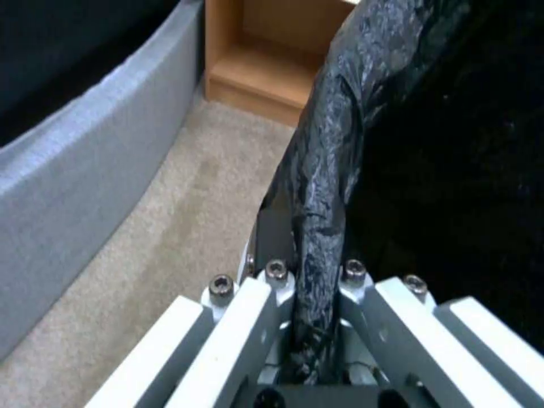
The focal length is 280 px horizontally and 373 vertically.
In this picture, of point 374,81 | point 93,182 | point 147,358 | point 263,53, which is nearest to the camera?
point 147,358

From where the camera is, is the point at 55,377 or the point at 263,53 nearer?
the point at 55,377

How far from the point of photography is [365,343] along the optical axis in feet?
0.299

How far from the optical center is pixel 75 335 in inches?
15.77

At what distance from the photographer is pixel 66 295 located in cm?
42.9

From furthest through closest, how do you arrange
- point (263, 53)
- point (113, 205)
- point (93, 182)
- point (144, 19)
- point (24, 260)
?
point (263, 53) → point (144, 19) → point (113, 205) → point (93, 182) → point (24, 260)

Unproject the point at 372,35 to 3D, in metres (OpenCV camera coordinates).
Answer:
(0.040, -0.050, 0.109)

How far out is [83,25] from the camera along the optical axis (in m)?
0.398

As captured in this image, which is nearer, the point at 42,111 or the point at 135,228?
the point at 42,111

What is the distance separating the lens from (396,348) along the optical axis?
0.251 feet

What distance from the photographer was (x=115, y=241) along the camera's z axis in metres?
0.498

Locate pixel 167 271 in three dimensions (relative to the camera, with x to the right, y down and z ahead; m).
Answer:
(-0.181, 0.089, 0.482)

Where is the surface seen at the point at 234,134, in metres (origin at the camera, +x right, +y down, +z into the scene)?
(-0.097, -0.138, 0.735)

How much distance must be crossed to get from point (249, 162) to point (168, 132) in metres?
0.194

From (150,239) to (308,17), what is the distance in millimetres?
736

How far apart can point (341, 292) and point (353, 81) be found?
0.198 ft

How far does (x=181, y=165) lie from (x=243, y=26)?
529 mm

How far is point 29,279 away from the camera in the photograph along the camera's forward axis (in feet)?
1.201

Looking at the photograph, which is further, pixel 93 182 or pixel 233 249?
pixel 233 249

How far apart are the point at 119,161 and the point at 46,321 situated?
0.208 meters

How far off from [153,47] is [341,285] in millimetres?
583

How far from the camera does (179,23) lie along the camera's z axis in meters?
0.639

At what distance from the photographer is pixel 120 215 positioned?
50.8cm
